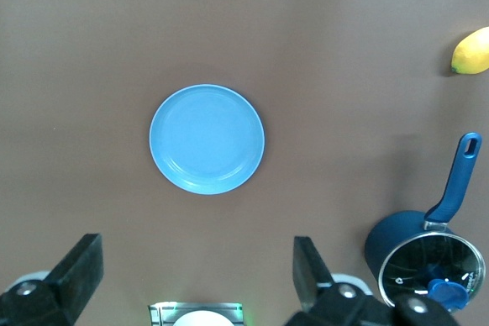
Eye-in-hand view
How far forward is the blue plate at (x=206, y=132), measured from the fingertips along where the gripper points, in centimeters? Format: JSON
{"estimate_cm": 41.4}
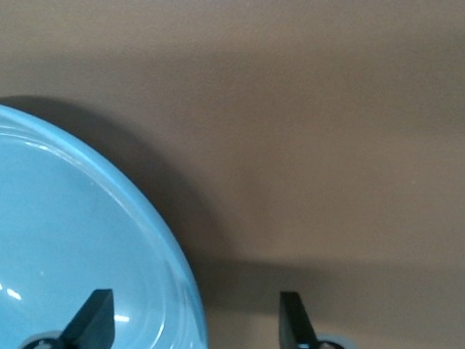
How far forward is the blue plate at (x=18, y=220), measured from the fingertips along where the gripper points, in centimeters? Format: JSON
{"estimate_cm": 3.4}
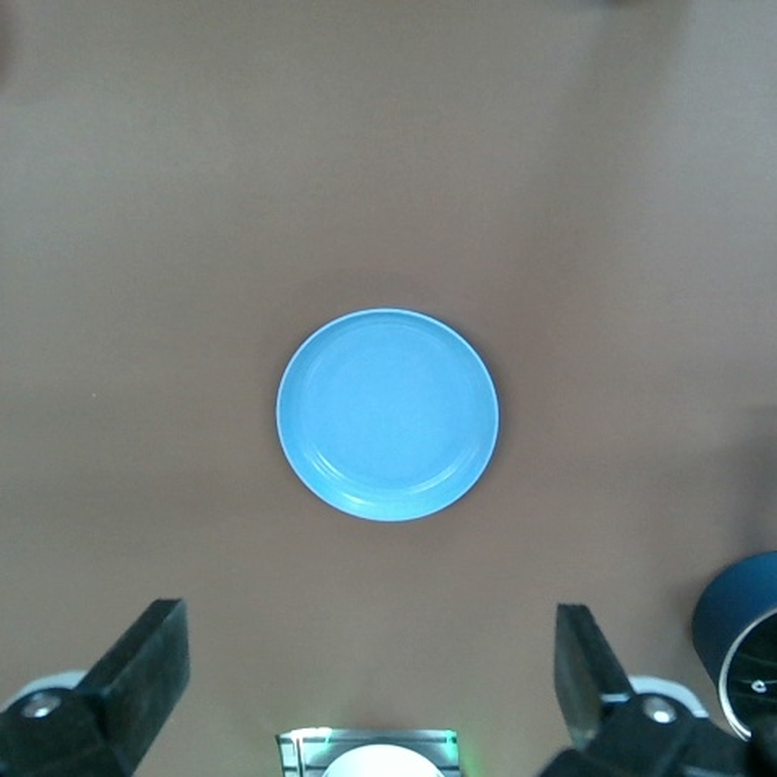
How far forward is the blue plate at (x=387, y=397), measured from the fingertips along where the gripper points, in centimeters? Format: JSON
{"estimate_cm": 41.3}
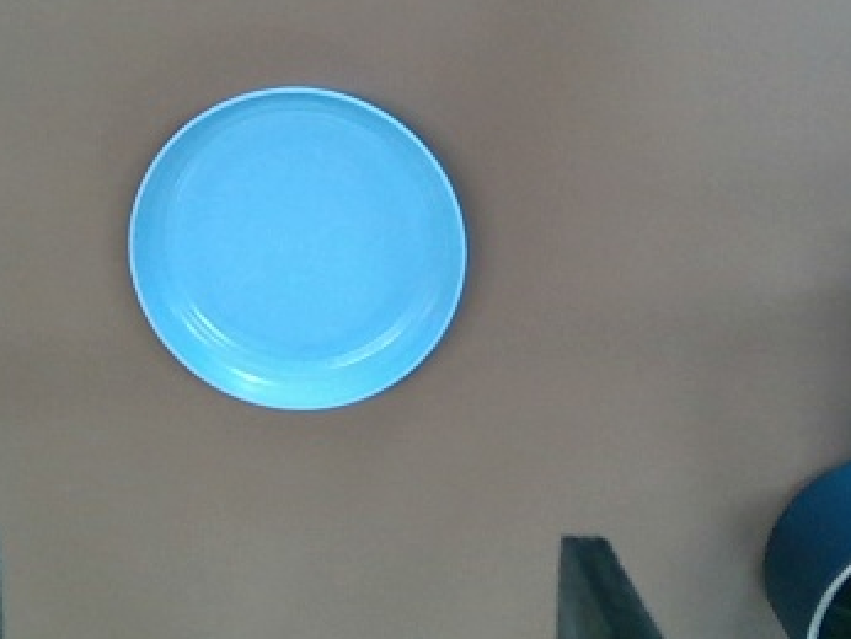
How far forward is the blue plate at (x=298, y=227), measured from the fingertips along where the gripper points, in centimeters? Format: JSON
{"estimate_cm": 41.4}
